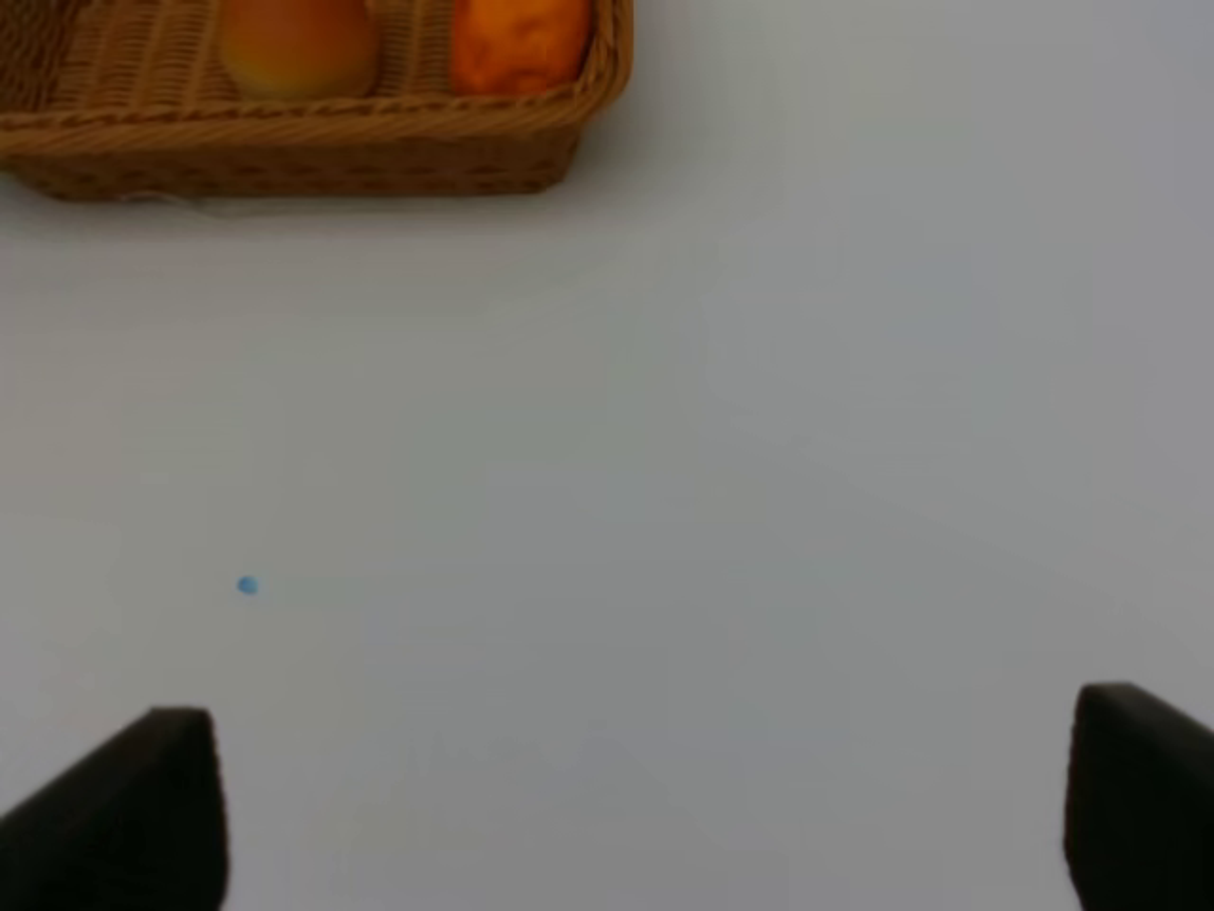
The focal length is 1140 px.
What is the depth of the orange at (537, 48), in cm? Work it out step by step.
Physical size ≈ 5.4 cm
Edges: (452, 48), (587, 48)
Size in pixels = 587 - 452 = 135 px
Depth = focal length × physical size / size in pixels = 1140 × 5.4 / 135 = 45.6 cm
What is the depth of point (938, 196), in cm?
48.9
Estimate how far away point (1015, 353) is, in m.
0.44
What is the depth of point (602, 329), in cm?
45.8
